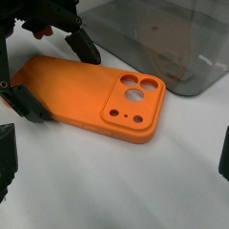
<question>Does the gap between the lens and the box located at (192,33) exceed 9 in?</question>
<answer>no</answer>
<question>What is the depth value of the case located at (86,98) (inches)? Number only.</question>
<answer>7.4</answer>
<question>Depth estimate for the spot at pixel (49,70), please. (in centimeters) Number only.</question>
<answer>21.4</answer>
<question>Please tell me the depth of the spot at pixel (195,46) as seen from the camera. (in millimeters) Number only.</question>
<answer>167</answer>
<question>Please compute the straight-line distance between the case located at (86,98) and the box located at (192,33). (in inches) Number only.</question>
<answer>3.9</answer>
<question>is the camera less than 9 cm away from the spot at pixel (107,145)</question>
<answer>no</answer>
